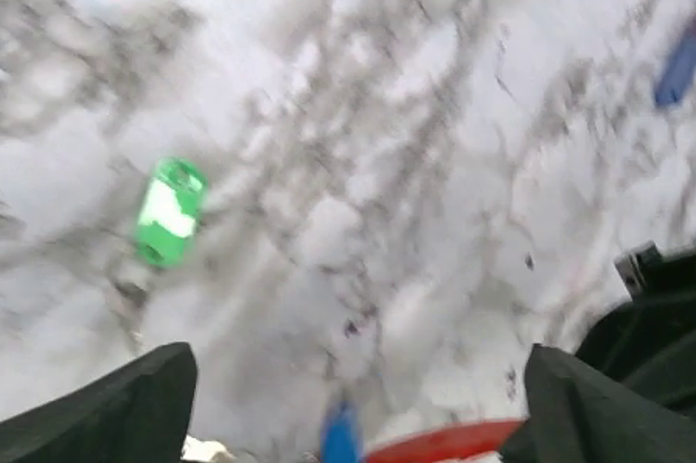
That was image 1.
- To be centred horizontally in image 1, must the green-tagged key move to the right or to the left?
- right
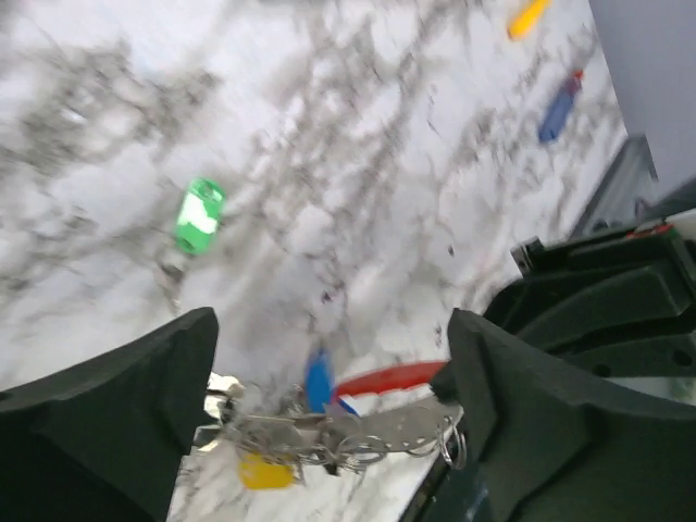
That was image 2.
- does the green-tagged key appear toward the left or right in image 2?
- left
